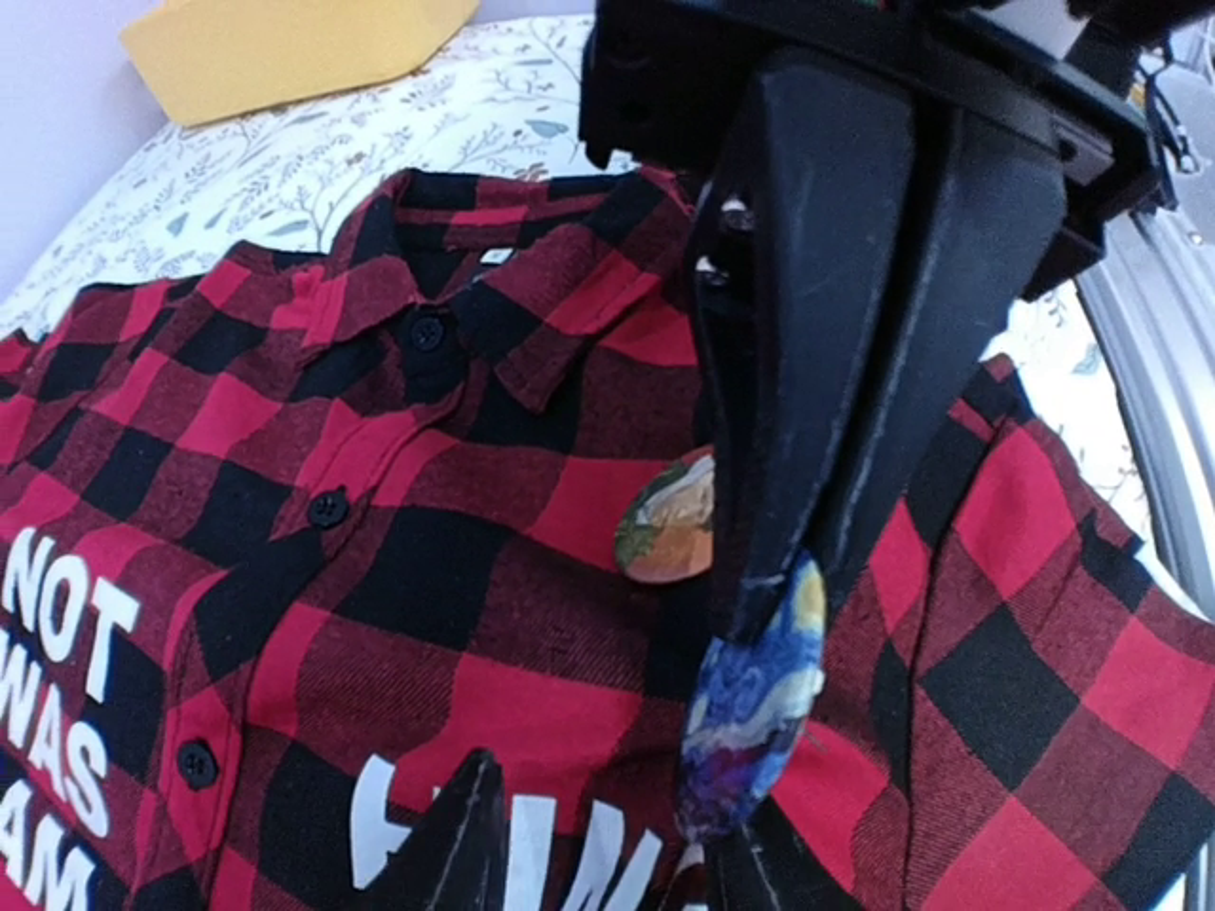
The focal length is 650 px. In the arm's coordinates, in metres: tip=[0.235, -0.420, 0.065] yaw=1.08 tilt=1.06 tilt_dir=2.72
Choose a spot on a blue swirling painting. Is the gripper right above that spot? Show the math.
Blue swirling painting: at (760, 708)
Where the gripper would land: (617, 784)
Error right in the image ≈ 0.022 m
Error up in the image ≈ 0.004 m
Image right, in the arm's axes = (cos(yaw), sin(yaw)) = (cos(1.08), sin(1.08)) = (0.471, 0.882)
Image up, in the arm's axes = (-sin(yaw), cos(yaw)) = (-0.882, 0.471)
Move = error right · image right + error up · image up = 0.022 · (0.471, 0.882) + 0.004 · (-0.882, 0.471) = (0.007, 0.021) m
New position = tip + move = (0.235, -0.420) + (0.007, 0.021) = (0.242, -0.399) m
Length of the move = √(0.007² + 0.021²) = 0.022 m
Lined up (within 0.02 m)? 0.022 ≥ 0.02, so no
